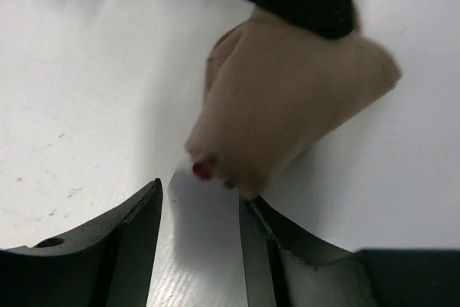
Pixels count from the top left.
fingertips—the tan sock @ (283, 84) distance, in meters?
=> 0.067
